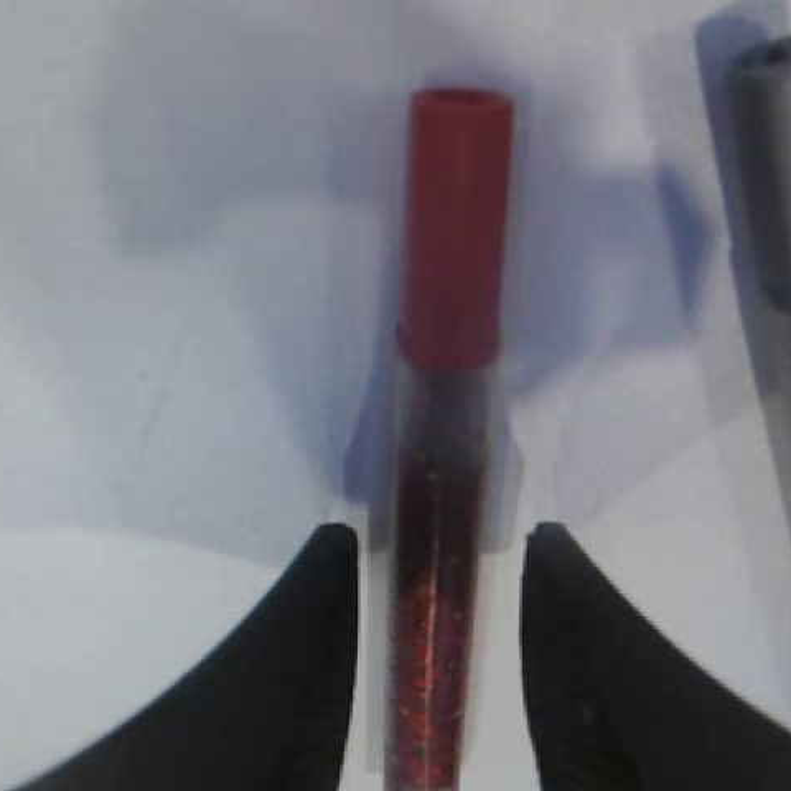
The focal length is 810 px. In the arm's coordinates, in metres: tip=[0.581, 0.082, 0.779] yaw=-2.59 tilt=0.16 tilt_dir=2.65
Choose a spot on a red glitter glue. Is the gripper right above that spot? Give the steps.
Red glitter glue: at (440, 495)
Spot straight below the gripper: (440, 582)
Error right in the picture ≈ 0.001 m
Error up in the picture ≈ 0.016 m
Picture right, in the arm's axes = (cos(yaw), sin(yaw)) = (cos(-2.59), sin(-2.59)) = (-0.852, -0.524)
Picture up, in the arm's axes = (-sin(yaw), cos(yaw)) = (0.524, -0.852)
Move = error right · picture right + error up · picture up = 0.001 · (-0.852, -0.524) + 0.016 · (0.524, -0.852) = (0.008, -0.014) m
New position = tip + move = (0.581, 0.082) + (0.008, -0.014) = (0.589, 0.068) m
Length of the move = √(0.008² + (-0.014)²) = 0.016 m
Lined up (within 0.02 m)? 0.016 < 0.02, so yes
